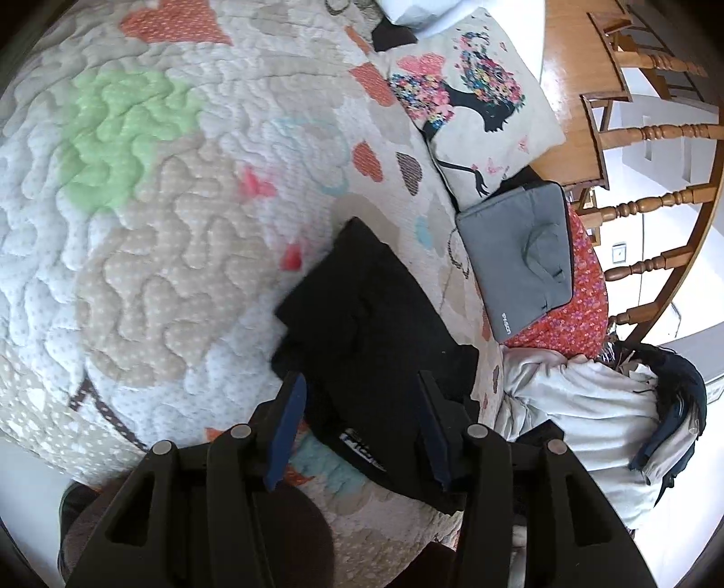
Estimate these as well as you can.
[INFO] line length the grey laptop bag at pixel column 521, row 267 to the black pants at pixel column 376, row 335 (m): 0.53
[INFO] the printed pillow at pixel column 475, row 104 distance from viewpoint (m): 0.38
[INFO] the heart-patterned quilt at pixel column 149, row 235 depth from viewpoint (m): 0.10
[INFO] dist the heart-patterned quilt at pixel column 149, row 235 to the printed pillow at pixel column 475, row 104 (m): 0.53
